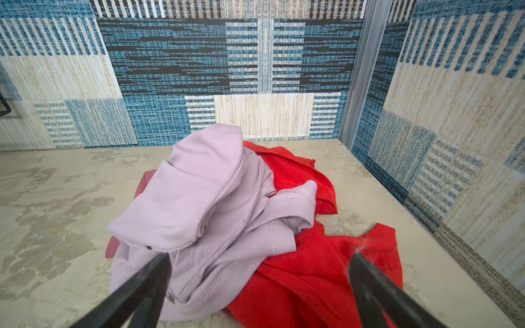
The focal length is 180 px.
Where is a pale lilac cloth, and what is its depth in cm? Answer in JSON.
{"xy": [203, 214], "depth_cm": 15.6}
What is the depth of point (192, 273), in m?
0.160
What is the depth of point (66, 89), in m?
0.417
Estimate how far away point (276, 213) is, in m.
0.190
